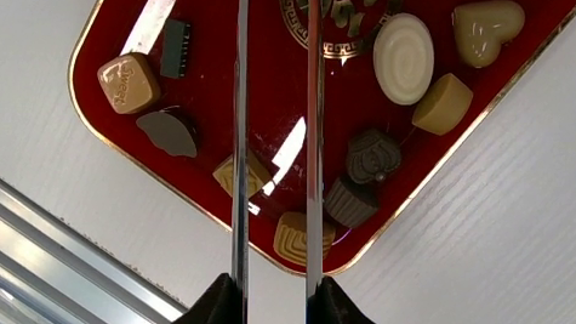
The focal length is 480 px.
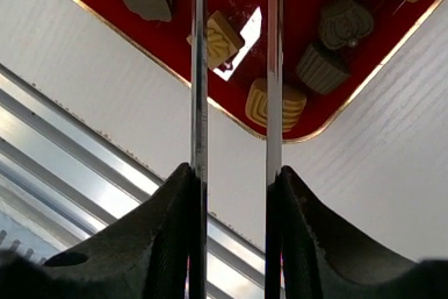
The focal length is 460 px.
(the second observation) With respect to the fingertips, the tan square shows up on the right side of the frame.
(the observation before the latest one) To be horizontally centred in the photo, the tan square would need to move right.
